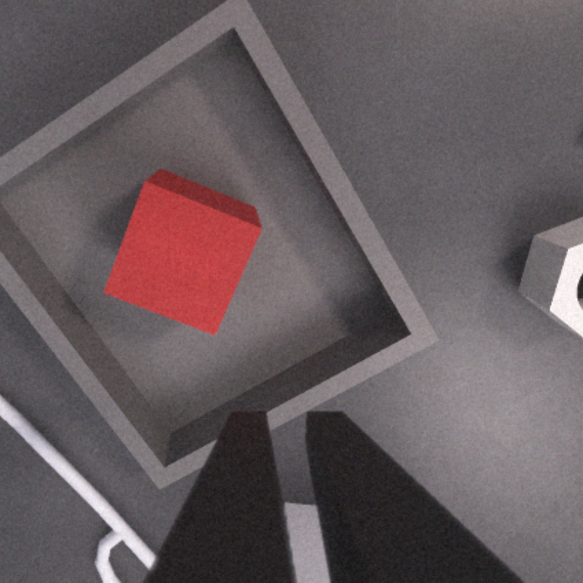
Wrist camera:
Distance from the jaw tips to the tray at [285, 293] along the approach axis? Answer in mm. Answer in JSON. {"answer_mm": 108}
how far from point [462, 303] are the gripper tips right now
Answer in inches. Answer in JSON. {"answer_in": 5.5}
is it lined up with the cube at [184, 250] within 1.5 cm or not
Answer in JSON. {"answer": false}
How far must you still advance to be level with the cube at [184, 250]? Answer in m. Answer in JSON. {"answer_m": 0.071}
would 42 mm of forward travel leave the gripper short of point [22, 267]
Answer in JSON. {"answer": true}
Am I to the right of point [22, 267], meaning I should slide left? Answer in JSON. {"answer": true}
